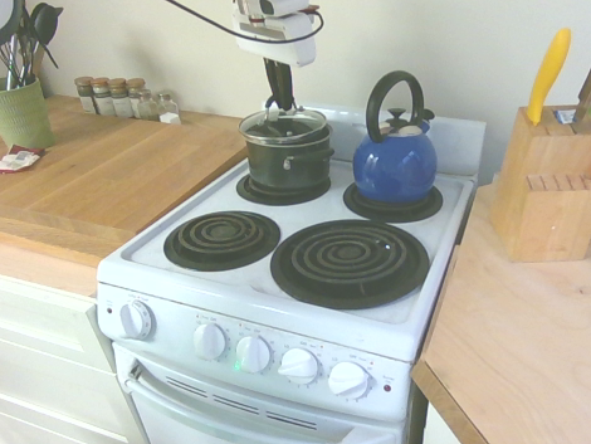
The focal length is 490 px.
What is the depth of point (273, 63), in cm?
85.5
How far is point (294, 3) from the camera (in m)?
0.747
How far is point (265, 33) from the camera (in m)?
0.819
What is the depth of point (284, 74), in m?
0.862
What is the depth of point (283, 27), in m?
0.754
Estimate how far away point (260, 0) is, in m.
0.751
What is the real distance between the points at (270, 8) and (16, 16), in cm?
40.7
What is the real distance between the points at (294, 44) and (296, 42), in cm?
0.4
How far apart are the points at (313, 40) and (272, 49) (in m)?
0.084
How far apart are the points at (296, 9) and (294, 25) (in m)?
0.024
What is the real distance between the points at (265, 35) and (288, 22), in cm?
8.2
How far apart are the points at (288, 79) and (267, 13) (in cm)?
13.4
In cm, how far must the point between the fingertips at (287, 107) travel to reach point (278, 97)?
2.5
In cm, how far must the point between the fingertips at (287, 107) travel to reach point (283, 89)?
4.3
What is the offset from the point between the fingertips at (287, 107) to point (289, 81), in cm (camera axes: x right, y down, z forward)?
0.9, -3.6, -3.9
